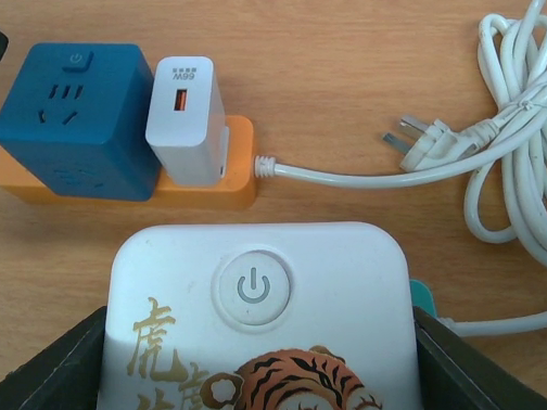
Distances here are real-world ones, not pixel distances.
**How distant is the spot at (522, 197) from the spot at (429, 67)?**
111 millimetres

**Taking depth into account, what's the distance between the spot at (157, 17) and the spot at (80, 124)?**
178 millimetres

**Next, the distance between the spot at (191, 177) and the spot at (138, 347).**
153 millimetres

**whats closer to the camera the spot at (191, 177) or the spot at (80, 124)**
the spot at (80, 124)

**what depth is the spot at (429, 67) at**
291 millimetres

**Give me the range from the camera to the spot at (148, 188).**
223 millimetres

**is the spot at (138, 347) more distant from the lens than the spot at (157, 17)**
no

